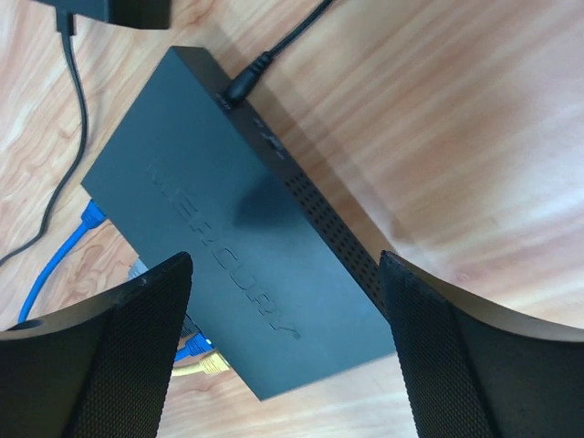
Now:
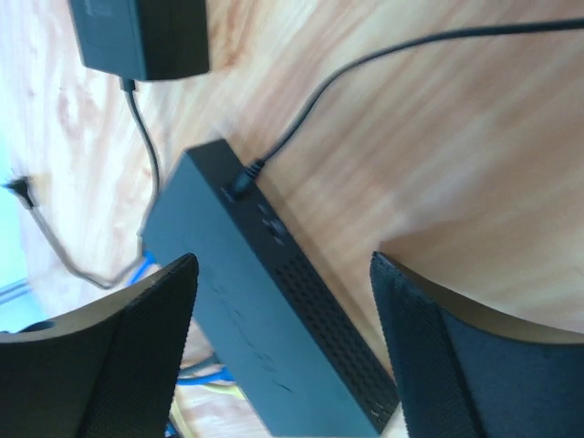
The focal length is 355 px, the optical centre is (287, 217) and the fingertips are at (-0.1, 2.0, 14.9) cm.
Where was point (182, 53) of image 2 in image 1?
[148, 1]
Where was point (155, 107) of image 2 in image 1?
[89, 59]
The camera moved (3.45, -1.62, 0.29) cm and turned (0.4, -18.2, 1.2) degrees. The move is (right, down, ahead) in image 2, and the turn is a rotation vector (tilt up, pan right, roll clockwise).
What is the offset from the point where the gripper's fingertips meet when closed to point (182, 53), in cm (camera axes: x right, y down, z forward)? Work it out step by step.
Same point in image 1: (148, 1)
Lens distortion: small
Without the rotation = (148, 1) rotated by (-0.4, 18.2, -1.2) degrees = (264, 21)
Disparity in x = 264 − 182 = 82 px
Pixels from centre = 264 − 287 = -23 px
Depth = (focal length × move right − pixels from centre × move ahead) ÷ disparity = (355 × 3.45 − (-23) × 0.29) ÷ 82 = (1224.75 − (-6.67)) ÷ 82 = 1231.42 ÷ 82 = 15.0 cm
Right of the camera = (x − centre x) × depth ÷ focal length = (182 − 287) × 15.0 ÷ 355 = -4.4 cm
Down from the camera = (y − centre y) × depth ÷ focal length = (53 − 217) × 15.0 ÷ 355 = -6.9 cm
Offset = (right, down, depth) − fingertips = (-4.4, -6.9, 15.0) − (-0.1, 2.0, 14.9) = (-4.3, -8.9, 0.1) cm
Between the fingers? no
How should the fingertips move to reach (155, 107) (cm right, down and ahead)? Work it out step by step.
Same point in image 1: (89, 59)
Lens distortion: small
Without the rotation = (89, 59) rotated by (-0.4, 18.2, -1.2) degrees = (216, 82)
Disparity in x = 216 − 155 = 61 px
Pixels from centre = 216 − 287 = -71 px
Depth = (focal length × move right − pixels from centre × move ahead) ÷ disparity = (355 × 3.45 − (-71) × 0.29) ÷ 61 = (1224.75 − (-20.59)) ÷ 61 = 1245.34 ÷ 61 = 20.4 cm
Right of the camera = (x − centre x) × depth ÷ focal length = (155 − 287) × 20.4 ÷ 355 = -7.6 cm
Down from the camera = (y − centre y) × depth ÷ focal length = (107 − 217) × 20.4 ÷ 355 = -6.3 cm
Offset = (right, down, depth) − fingertips = (-7.6, -6.3, 20.4) − (-0.1, 2.0, 14.9) = (-7.5, -8.3, 5.5) cm
Between the fingers? no
